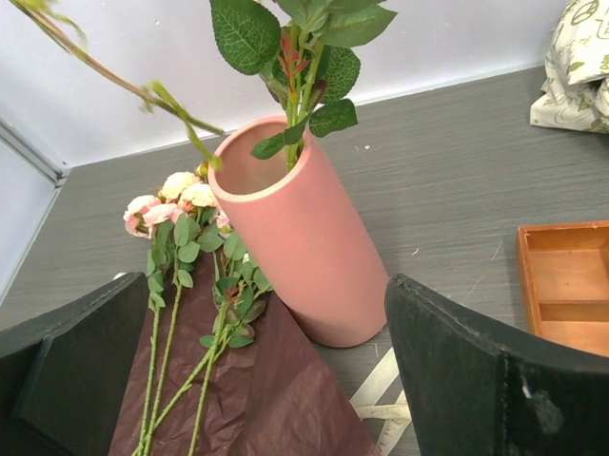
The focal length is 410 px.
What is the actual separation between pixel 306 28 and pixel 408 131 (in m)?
0.474

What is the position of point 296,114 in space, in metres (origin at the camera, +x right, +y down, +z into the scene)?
(-0.006, -0.074, 0.269)

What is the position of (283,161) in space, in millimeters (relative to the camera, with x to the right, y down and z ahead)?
(-19, -57, 356)

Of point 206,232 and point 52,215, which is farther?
point 52,215

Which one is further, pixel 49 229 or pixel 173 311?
pixel 49 229

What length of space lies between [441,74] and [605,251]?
1.229 feet

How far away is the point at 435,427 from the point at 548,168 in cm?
52.9

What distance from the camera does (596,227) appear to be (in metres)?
0.435

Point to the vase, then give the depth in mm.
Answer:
(300, 237), 322 mm

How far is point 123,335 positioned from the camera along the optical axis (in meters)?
0.123

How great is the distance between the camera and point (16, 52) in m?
0.718

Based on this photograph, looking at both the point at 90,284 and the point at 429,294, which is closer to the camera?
the point at 429,294

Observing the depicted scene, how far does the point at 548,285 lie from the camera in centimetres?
45.8

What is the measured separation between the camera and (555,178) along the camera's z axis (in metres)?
0.533

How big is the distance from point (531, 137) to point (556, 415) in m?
0.598

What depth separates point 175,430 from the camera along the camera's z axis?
0.491 metres

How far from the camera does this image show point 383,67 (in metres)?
0.697

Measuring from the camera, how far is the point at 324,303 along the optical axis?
39.6cm
